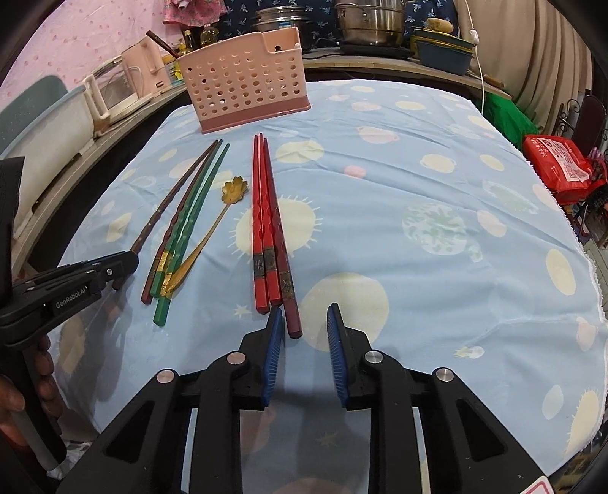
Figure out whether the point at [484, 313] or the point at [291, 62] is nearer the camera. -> the point at [484, 313]
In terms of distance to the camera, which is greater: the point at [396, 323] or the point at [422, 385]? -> the point at [396, 323]
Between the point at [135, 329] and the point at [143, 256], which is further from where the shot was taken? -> the point at [143, 256]
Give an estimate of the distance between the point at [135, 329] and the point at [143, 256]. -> 71 millimeters
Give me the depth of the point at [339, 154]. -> 222 millimeters
